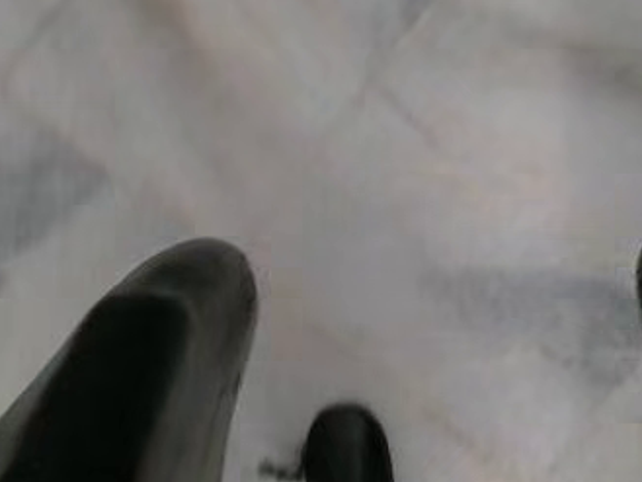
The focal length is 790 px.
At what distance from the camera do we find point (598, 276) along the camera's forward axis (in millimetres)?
644

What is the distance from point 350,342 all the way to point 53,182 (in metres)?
0.300

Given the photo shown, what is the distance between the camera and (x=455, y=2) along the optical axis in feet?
2.225

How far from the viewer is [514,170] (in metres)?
0.660

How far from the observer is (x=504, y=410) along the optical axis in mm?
644

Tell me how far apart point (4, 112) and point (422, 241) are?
39.4cm

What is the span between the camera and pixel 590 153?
0.653 metres

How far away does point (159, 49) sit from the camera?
0.716 m

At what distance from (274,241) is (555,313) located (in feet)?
0.800

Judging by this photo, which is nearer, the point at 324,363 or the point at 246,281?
the point at 246,281

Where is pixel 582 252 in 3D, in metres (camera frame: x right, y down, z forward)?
(0.217, 0.010, 0.647)

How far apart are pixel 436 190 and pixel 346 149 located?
0.278ft

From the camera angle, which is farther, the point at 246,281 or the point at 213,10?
the point at 213,10

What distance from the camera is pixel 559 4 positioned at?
0.666m

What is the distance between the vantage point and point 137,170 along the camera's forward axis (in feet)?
2.331

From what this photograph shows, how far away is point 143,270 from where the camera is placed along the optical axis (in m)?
0.088

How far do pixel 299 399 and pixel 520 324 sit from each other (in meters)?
0.195

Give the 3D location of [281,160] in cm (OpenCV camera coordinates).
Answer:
(-3.3, -6.9, 69.1)

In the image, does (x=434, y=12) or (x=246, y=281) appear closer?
(x=246, y=281)

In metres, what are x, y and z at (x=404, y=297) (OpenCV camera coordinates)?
(0.071, 0.047, 0.664)

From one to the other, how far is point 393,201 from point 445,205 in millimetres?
45
